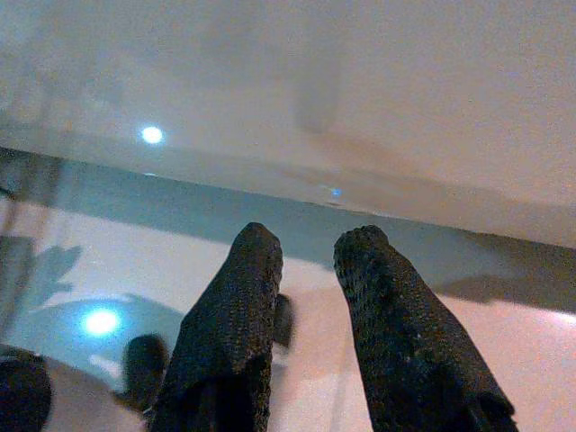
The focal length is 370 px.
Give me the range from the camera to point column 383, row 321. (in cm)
7.2 cm.
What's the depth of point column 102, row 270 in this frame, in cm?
70.6 cm.
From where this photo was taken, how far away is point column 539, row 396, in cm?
53.9 cm.
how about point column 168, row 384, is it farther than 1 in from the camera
Yes.
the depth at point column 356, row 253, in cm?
9.0 cm.
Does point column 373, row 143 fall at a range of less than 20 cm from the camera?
No.
